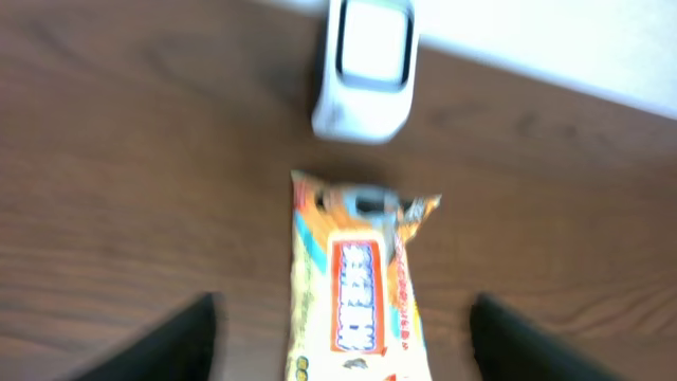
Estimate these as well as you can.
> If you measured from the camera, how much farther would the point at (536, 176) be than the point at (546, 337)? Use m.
The gap is 0.382m.
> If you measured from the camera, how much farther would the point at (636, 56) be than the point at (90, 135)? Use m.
The gap is 0.159m.
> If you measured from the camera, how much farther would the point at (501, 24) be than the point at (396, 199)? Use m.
The gap is 0.082m.
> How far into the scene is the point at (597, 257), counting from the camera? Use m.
About 0.453m.
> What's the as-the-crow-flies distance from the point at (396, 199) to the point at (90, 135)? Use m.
Around 0.265m.
